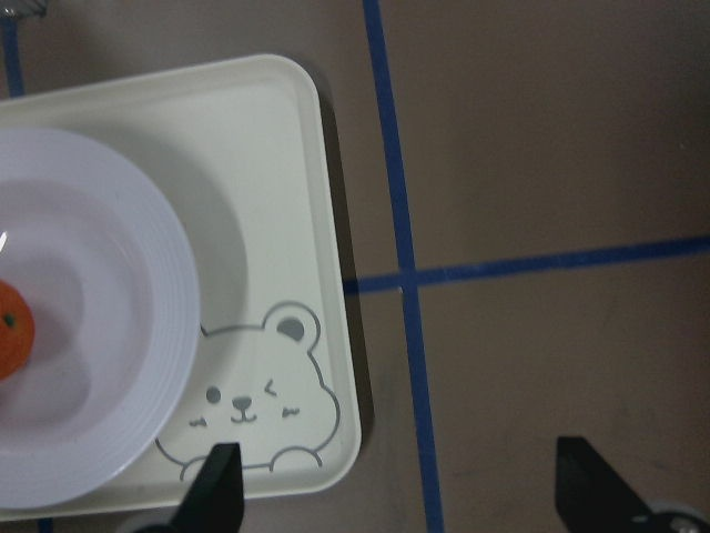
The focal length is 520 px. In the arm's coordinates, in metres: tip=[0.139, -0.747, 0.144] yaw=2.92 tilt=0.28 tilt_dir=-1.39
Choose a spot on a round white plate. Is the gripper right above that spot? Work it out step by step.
Round white plate: at (97, 254)
Where the gripper would land: (407, 399)
Offset right in the picture ~ -0.194 m
Offset up in the picture ~ 0.092 m
Picture right, in the arm's axes = (cos(yaw), sin(yaw)) = (cos(2.92), sin(2.92)) = (-0.976, 0.220)
Picture up, in the arm's axes = (-sin(yaw), cos(yaw)) = (-0.220, -0.976)
Move = offset right * picture right + offset up * picture up = -0.194 * (-0.976, 0.220) + 0.092 * (-0.220, -0.976) = (0.169, -0.132) m
New position = tip + move = (0.139, -0.747) + (0.169, -0.132) = (0.308, -0.879) m
Length of the move = sqrt(0.169**2 + (-0.132)**2) = 0.214 m
Lined up (within 0.02 m)? 0.214 >= 0.02, so no
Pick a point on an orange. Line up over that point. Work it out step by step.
Orange: at (16, 315)
Where the gripper would land: (407, 399)
Offset right in the picture ~ -0.237 m
Offset up in the picture ~ 0.053 m
Picture right, in the arm's axes = (cos(yaw), sin(yaw)) = (cos(2.92), sin(2.92)) = (-0.976, 0.220)
Picture up, in the arm's axes = (-sin(yaw), cos(yaw)) = (-0.220, -0.976)
Move = offset right * picture right + offset up * picture up = -0.237 * (-0.976, 0.220) + 0.053 * (-0.220, -0.976) = (0.220, -0.104) m
New position = tip + move = (0.139, -0.747) + (0.220, -0.104) = (0.359, -0.851) m
Length of the move = sqrt(0.220**2 + (-0.104)**2) = 0.243 m
Already lined up (within 0.02 m)? 0.243 >= 0.02, so no
